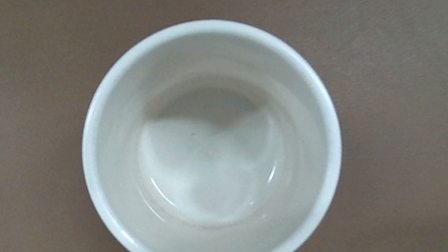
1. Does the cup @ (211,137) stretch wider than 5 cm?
Yes
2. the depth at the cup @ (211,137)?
225 mm
